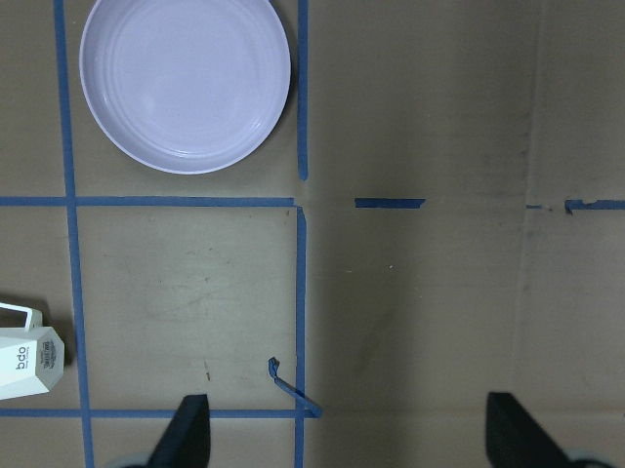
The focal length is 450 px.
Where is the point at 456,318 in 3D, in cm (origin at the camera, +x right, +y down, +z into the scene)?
(15.6, 9.1, 49.8)

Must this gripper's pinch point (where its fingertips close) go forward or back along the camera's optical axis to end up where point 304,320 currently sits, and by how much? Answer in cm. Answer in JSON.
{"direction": "forward", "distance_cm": 33.5}

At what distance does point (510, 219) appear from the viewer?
1.583 feet

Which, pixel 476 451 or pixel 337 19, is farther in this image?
pixel 476 451

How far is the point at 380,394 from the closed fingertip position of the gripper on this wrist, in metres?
0.38

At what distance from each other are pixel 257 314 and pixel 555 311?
32.8cm

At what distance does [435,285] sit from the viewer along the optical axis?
19.37 inches

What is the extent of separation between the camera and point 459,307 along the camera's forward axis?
496 mm

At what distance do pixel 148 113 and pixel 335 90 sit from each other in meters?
0.19

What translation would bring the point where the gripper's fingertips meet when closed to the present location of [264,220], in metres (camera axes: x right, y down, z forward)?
(-0.066, -0.073, 0.317)

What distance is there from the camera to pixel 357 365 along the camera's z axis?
1.653 ft

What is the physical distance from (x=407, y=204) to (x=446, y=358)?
0.588 ft

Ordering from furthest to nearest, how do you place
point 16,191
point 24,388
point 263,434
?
point 263,434 → point 16,191 → point 24,388

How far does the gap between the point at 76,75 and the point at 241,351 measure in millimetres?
332

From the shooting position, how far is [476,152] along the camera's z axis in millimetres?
471

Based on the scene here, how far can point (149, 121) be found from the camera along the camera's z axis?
45.3cm

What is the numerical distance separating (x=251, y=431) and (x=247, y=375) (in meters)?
0.07

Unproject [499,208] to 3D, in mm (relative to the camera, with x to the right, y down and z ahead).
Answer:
(196, -29, 480)

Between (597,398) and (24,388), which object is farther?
(597,398)

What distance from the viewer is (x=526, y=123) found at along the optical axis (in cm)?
46.7

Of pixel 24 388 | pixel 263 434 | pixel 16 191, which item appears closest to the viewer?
pixel 24 388

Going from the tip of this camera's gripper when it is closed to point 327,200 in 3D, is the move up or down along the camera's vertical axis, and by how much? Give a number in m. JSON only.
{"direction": "up", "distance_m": 0.095}

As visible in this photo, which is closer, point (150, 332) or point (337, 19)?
point (337, 19)

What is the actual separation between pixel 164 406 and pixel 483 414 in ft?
1.19

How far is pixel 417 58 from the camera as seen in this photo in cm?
45.4

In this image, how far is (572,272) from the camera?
0.49 metres

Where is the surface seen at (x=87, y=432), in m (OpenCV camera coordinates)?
(-0.257, 0.223, 0.511)
